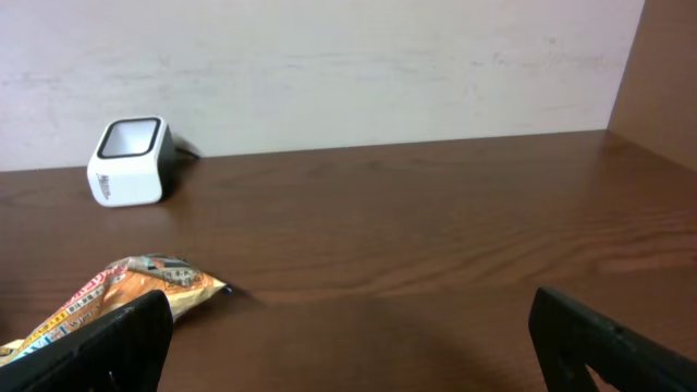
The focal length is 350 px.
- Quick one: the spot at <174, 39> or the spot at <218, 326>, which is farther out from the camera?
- The spot at <174, 39>.
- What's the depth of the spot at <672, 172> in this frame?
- Roughly 19.2 inches.
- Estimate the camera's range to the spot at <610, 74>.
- Roughly 22.7 inches.
